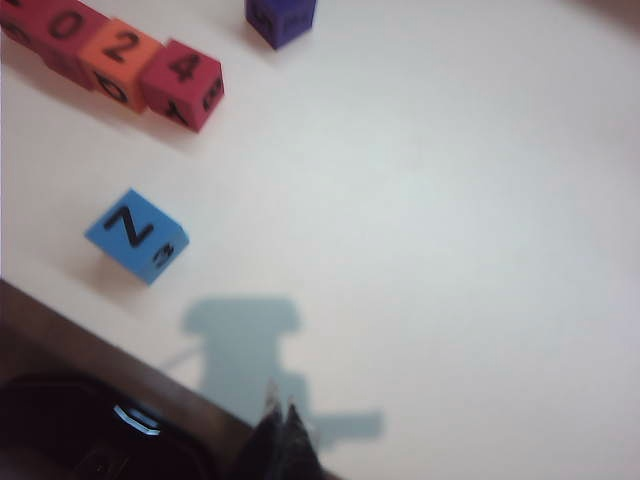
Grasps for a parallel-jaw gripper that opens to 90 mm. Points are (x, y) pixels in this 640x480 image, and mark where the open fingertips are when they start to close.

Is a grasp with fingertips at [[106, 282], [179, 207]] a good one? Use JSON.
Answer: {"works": true}

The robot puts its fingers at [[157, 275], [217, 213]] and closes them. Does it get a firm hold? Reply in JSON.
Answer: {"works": false, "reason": "finger_hits_object"}

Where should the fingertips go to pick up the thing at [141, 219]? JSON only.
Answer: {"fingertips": [[110, 275], [172, 210]]}

